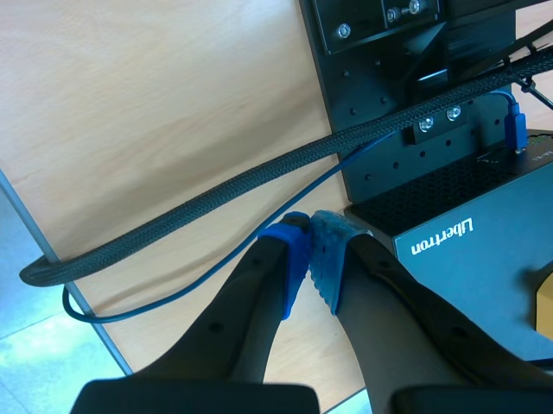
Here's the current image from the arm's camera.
Weighing the spot at <422, 90> against the spot at <358, 291> for camera distance, the nearer is the spot at <358, 291>.
Judging by eye, the spot at <182, 298> is 29cm from the camera.
In camera coordinates, the spot at <310, 358> has a depth of 35cm.
The range from the camera to the spot at <502, 311> is 31cm.
Looking through the camera, the spot at <483, 32> is about 23cm away.
The photo places the spot at <186, 326> at a depth of 30cm.
distance from the spot at <483, 32> to the spot at <422, 90> is roughly 6cm
